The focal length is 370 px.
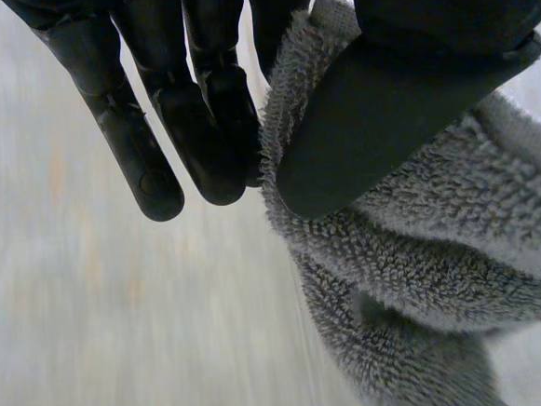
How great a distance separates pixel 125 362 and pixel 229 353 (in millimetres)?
142

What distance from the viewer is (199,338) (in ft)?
1.692

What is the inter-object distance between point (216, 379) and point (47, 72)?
0.552 m

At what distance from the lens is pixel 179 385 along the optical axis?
492mm

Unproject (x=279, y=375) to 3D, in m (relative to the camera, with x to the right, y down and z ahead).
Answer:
(0.013, 0.250, 0.522)

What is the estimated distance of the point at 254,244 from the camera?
0.575 m

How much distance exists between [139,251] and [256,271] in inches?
6.99

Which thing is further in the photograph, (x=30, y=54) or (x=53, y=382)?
(x=30, y=54)

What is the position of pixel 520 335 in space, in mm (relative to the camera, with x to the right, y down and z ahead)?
(426, 226, 618)

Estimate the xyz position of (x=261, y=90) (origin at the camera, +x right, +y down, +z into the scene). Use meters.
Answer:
(-0.017, -0.203, 0.664)

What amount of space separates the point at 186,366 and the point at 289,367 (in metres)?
0.147

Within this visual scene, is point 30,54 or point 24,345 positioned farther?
point 30,54

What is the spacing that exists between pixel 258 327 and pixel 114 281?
0.718ft

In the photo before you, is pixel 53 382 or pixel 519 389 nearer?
pixel 53 382

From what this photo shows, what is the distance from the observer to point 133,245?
53.7 centimetres

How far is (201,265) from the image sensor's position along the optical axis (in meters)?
0.548

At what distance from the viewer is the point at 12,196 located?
52.5 cm

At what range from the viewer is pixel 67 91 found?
0.588m

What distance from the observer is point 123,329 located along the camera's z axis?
50.0 centimetres

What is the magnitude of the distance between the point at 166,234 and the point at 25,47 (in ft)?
1.297

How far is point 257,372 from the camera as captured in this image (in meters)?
0.517
